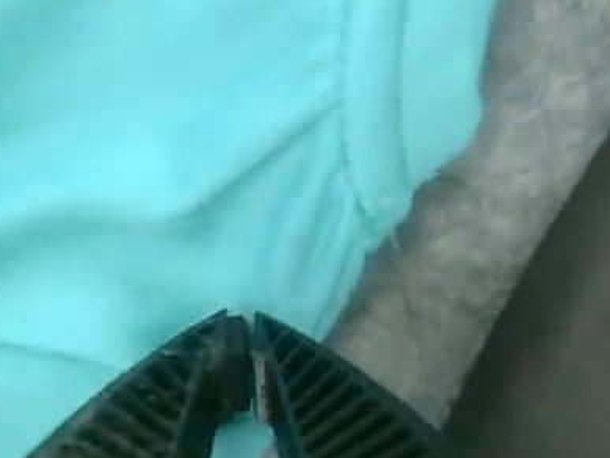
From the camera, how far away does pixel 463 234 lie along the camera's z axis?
0.451ft

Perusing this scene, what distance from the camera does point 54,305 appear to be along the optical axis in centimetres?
13.4

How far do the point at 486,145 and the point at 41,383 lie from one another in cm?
9.6

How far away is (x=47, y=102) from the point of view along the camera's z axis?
12.8 cm

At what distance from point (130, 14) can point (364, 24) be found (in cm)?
4.1

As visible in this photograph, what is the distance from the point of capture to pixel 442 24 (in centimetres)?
12.2

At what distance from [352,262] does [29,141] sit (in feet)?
0.205

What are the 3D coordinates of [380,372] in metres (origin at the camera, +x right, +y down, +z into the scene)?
(0.015, 0.029, 0.144)

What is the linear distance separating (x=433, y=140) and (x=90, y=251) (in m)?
0.066

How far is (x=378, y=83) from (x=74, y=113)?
2.16 inches

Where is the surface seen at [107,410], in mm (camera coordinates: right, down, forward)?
(-28, 26, 101)

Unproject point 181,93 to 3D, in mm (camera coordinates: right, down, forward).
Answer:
(-22, -24, 128)

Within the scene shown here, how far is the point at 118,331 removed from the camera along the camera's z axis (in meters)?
0.135

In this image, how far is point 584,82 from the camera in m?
0.131

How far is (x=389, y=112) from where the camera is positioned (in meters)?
0.125

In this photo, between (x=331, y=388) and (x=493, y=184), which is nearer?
(x=331, y=388)

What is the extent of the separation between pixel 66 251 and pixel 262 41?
0.173 feet

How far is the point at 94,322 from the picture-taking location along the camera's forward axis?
0.134 m

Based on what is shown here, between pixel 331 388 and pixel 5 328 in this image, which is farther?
pixel 5 328

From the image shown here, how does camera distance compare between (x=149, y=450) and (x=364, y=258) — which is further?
(x=364, y=258)

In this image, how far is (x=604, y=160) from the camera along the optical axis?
0.429 ft
